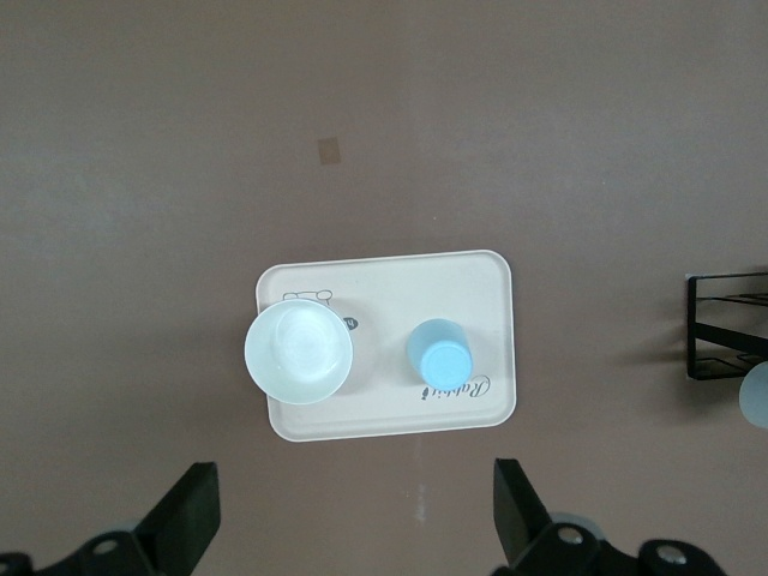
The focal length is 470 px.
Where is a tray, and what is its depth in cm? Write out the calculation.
Location: (382, 297)
Endpoints: (381, 258), (394, 433)
Size in the image = sqrt((394 - 381)**2 + (433 - 258)**2) = 175 px
True size ~ 21.8 cm
Depth = focal length * true size / size in the image = 470 * 21.8 / 175 = 58.5 cm
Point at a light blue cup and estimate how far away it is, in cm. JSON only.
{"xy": [438, 348], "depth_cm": 48.6}
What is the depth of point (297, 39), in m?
0.529
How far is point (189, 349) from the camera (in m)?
0.566
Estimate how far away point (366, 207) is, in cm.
55.2
